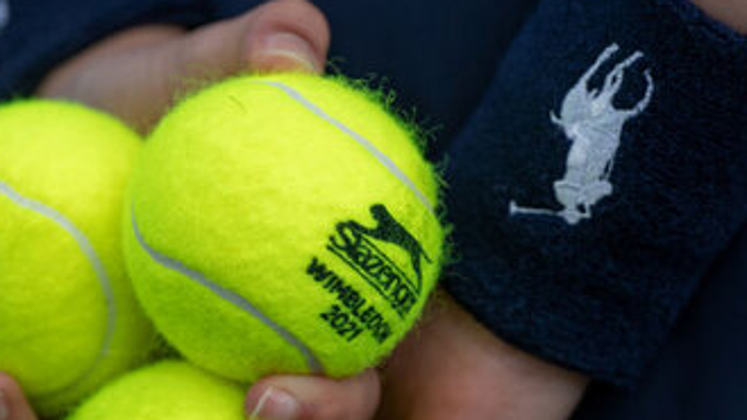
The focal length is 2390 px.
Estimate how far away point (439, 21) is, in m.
0.54
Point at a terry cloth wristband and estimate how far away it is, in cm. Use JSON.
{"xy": [614, 155], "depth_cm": 49.4}
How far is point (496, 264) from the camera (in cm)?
50.8
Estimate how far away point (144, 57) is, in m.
0.56
